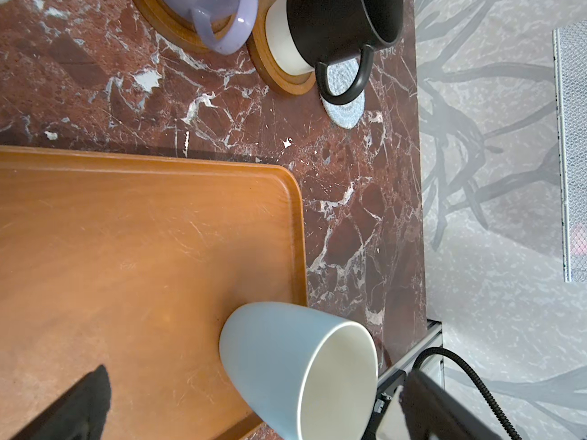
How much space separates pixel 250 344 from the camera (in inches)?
8.52

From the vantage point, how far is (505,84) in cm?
62.3

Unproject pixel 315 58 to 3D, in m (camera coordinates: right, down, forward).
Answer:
(0.018, -0.141, 0.287)

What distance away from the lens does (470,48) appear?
2.137 feet

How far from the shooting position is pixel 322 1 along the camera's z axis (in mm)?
249

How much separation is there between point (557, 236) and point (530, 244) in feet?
0.127

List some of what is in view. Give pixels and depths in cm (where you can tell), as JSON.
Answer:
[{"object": "orange-brown tray", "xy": [10, 251], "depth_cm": 14.7}, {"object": "grey-blue coaster", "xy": [345, 110]}, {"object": "light blue cup", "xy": [273, 359], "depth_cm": 19.5}]

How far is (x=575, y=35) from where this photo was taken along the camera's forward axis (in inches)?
19.47

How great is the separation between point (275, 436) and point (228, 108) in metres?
0.304

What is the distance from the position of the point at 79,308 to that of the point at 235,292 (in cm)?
12.5

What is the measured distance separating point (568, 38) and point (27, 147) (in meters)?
0.665

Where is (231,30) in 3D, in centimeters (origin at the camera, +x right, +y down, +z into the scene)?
(-3.9, -11.0, 18.4)

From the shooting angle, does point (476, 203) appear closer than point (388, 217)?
No

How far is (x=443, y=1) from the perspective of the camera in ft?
2.221

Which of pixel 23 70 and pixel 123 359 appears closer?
pixel 23 70

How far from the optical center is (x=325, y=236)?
1.262 feet

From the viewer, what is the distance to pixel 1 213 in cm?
14.4

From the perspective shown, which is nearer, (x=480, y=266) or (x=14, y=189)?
(x=14, y=189)
